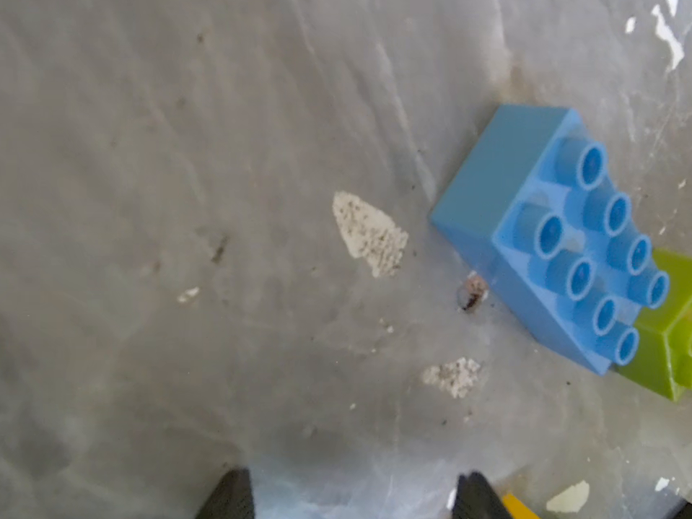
Question: Find the depth of the spot at (208, 179). Use a full sentence.
Answer: Seen from the camera, the spot at (208, 179) lies at a depth of 3.1 in.

Question: What's the camera depth reading for the spot at (92, 185)? Use a full sentence.
Answer: In camera coordinates, the spot at (92, 185) has a depth of 2.8 in.

Question: distance from camera to the spot at (42, 171)? Use a full sentence.
Answer: From the viewpoint of this photo, the spot at (42, 171) is 2.6 in away.

Question: In this picture, how far from the camera is the spot at (102, 368)? Use a full sentence.
Answer: The distance from the camera to the spot at (102, 368) is 3.1 in.

Question: From where the camera stands, is the spot at (53, 348) or the spot at (560, 358) closer? Use a full sentence.
Answer: Between the spot at (53, 348) and the spot at (560, 358), the lens is nearest to the spot at (53, 348).

Question: What is the distance between the camera and the spot at (226, 254)? Use a full sentence.
Answer: Measured from the camera, the spot at (226, 254) is 3.3 in away.

Question: what's the real distance the spot at (92, 185) to the spot at (560, 358)
Use a full sentence.
Answer: distance from the spot at (92, 185) to the spot at (560, 358) is roughly 5.4 in

Question: How far is the spot at (226, 254) from the spot at (42, 171)? Use a full sentence.
Answer: Taking depth into account, the spot at (226, 254) and the spot at (42, 171) are 1.2 in apart.

